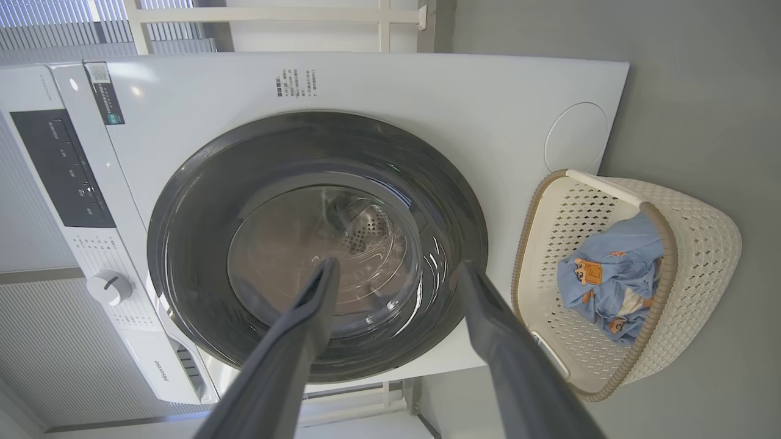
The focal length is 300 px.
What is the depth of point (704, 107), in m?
0.332
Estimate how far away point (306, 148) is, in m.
0.330
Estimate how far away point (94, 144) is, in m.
0.334
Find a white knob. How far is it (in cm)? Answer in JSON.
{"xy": [110, 286], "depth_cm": 40.0}
